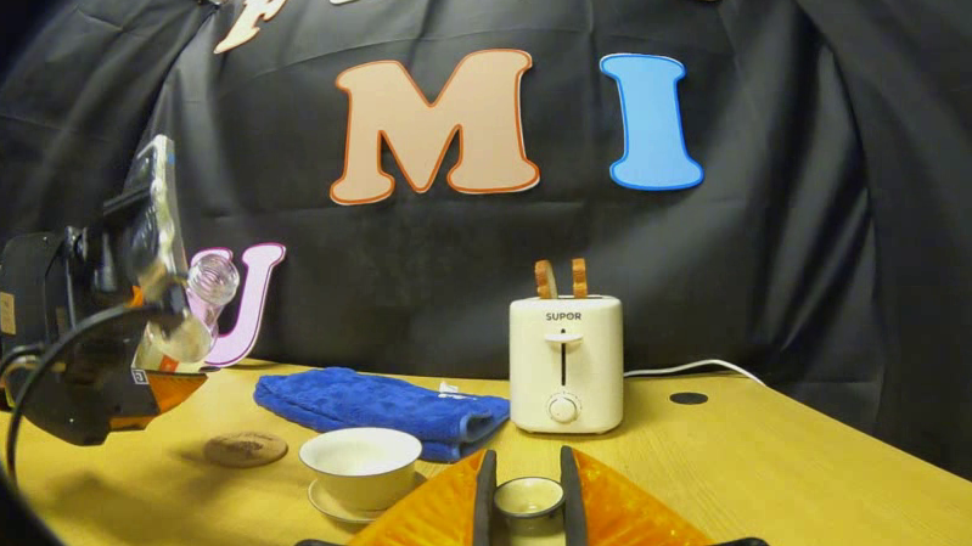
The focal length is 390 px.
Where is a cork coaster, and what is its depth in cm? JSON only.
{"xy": [247, 448], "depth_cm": 29.4}
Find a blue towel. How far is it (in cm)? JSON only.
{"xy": [329, 399], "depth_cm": 42.3}
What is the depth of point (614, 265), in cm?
65.0
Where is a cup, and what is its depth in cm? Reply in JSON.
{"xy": [361, 460], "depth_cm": 25.7}
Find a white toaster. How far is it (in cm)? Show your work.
Position in the image: (566, 328)
Endpoints: (510, 364), (622, 364)
Size in pixels = 622 - 510 = 112 px
Real size ~ 12.5 cm
Depth = focal length * real size / size in pixels = 390 * 12.5 / 112 = 43.5 cm
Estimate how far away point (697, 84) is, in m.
0.612
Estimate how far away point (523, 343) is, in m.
0.430
